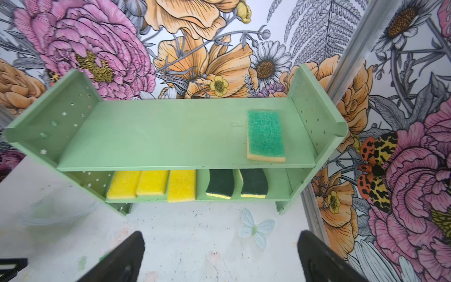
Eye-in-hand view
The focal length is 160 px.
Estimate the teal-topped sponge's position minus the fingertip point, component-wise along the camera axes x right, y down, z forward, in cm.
(8.4, -6.6, 20.3)
